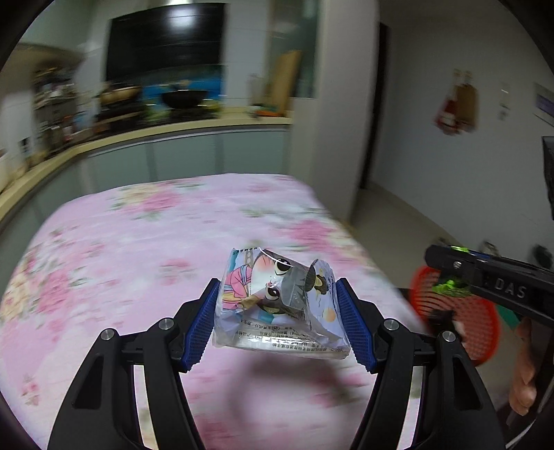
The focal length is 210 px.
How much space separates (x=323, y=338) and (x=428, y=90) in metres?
2.246

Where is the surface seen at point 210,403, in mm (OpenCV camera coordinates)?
(-54, 141, 124)

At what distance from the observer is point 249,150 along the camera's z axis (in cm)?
107.5

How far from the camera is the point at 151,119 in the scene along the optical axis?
1.097 m

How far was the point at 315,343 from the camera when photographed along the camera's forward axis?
0.087m

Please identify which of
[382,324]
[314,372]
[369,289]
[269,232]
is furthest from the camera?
[269,232]

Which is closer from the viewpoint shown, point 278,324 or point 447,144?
point 278,324

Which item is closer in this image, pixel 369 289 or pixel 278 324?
pixel 278 324

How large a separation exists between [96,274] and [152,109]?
1459 mm

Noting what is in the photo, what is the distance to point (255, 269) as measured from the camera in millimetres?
100

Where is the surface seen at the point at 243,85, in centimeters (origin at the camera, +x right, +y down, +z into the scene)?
(-24.4, -106.9, 130.2)

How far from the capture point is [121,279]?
0.217 m

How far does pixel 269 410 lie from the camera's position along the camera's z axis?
4.90 inches

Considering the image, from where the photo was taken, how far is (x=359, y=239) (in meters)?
1.486

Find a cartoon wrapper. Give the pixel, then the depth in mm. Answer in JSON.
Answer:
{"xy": [277, 301], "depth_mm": 88}

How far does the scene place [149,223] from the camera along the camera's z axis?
316 mm

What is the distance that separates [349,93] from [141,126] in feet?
3.525

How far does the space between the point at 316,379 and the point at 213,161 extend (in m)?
1.072
